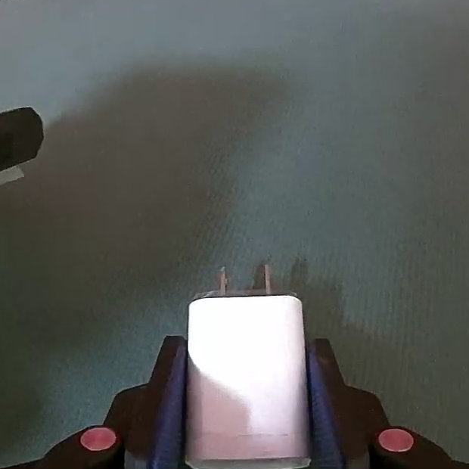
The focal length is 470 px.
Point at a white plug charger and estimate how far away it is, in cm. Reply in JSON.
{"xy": [248, 402], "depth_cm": 10.5}
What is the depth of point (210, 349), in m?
0.11
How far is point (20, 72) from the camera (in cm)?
27.9
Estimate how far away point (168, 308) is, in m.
0.15
